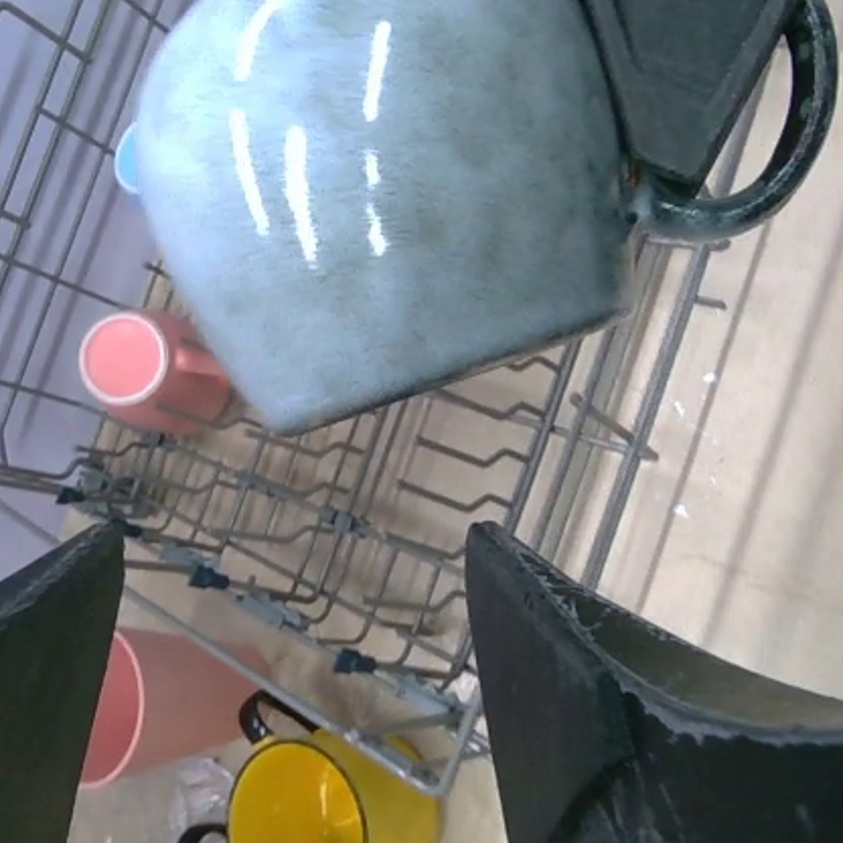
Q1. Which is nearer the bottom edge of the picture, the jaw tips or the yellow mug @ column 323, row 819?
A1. The yellow mug @ column 323, row 819 is nearer the bottom of the picture than the jaw tips.

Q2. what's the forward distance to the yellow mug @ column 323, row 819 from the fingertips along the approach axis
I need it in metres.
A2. Roughly 0.053 metres.

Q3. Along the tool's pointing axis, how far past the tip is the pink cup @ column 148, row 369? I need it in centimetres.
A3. 25.6 centimetres along the approach axis.

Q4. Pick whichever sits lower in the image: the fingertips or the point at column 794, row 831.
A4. The point at column 794, row 831 is lower in the image.

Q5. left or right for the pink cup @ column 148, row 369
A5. Left, judging by the image.

